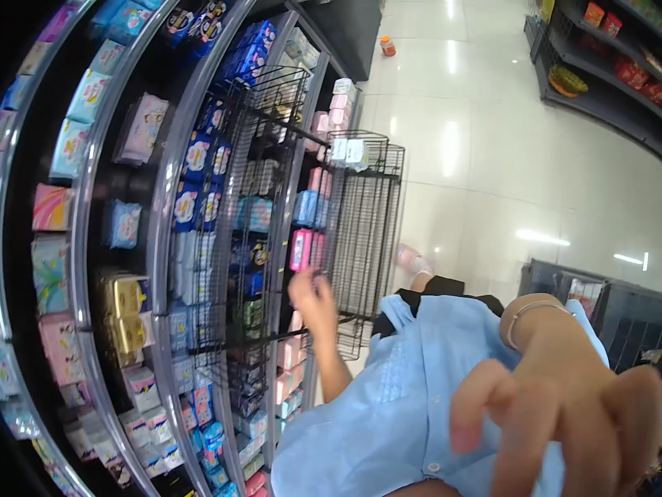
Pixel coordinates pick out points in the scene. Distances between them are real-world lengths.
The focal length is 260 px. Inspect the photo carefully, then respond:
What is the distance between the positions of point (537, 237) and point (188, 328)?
5.350 ft

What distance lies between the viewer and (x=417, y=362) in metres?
0.276

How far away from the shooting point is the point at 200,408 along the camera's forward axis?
0.717 m

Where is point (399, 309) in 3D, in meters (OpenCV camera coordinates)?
(0.143, 0.128, 0.513)

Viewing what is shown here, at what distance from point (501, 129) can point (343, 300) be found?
1220 mm

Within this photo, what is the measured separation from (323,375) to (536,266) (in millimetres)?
1130

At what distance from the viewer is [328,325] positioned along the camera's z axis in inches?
17.02

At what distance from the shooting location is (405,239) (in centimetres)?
132.1

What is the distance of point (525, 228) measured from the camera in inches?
41.46

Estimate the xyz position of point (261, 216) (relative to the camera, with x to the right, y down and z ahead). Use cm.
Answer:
(-27.7, -12.6, 97.9)

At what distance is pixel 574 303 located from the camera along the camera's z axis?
7.89 inches

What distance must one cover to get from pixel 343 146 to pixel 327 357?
2.581ft

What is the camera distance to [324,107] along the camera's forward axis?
1226 mm

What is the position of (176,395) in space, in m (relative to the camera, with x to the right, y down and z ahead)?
(-0.479, 0.423, 0.559)

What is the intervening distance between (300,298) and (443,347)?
10.31 inches

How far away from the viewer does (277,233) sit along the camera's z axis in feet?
3.427

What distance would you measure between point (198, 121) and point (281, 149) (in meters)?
0.367

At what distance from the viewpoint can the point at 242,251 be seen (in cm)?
93.1
